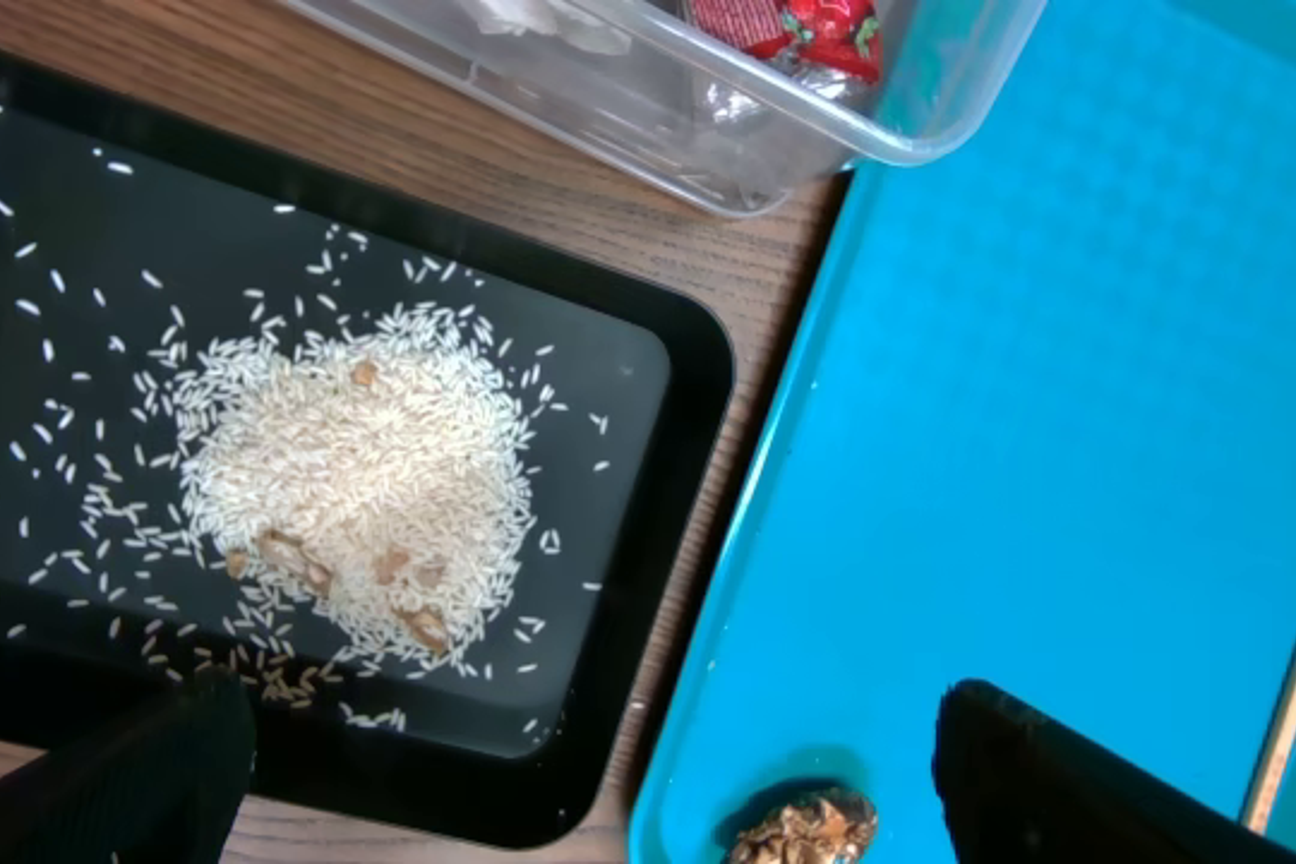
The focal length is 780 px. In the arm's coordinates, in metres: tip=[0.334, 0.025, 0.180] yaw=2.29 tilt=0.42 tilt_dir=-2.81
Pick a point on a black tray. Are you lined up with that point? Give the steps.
Black tray: pixel (454, 778)
Going straight down, the gripper lands at: (510, 494)
Gap right in the picture ~ -0.020 m
Gap up in the picture ~ -0.101 m
Picture right, in the arm's axes = (cos(yaw), sin(yaw)) = (cos(2.29), sin(2.29)) = (-0.659, 0.752)
Picture up, in the arm's axes = (-sin(yaw), cos(yaw)) = (-0.752, -0.659)
Move = gap right * picture right + gap up * picture up = -0.020 * (-0.659, 0.752) + (-0.101) * (-0.752, -0.659) = (0.089, 0.052) m
Target = tip + move = (0.334, 0.025) + (0.089, 0.052) = (0.423, 0.077) m
Distance to move = sqrt(0.089**2 + 0.052**2) = 0.103 m
Lined up (within 0.02 m)? 0.103 >= 0.02, so no
